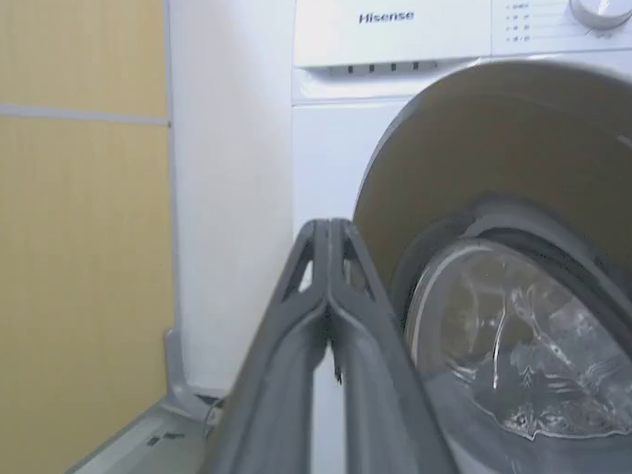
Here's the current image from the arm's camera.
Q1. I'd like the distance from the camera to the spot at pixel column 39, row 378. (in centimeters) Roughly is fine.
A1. 84 centimeters

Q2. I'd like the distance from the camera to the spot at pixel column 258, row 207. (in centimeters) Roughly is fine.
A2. 108 centimeters

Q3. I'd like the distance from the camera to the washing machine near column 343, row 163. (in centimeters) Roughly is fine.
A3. 47 centimeters

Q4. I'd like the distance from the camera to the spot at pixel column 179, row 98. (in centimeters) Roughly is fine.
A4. 108 centimeters

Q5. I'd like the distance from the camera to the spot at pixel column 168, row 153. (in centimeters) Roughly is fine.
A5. 109 centimeters

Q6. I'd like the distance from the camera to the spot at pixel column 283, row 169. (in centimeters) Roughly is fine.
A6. 101 centimeters

